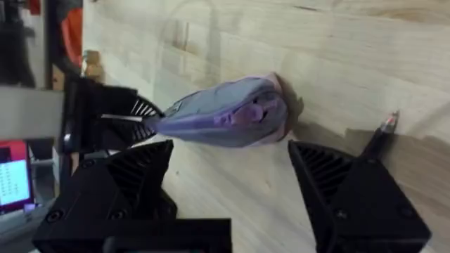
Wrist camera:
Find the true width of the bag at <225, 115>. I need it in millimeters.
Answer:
75 millimeters
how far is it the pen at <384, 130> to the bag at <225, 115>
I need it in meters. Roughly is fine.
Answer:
0.14 meters
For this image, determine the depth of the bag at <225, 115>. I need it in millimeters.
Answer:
249 millimeters
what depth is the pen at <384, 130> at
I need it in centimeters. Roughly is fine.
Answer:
23 centimeters
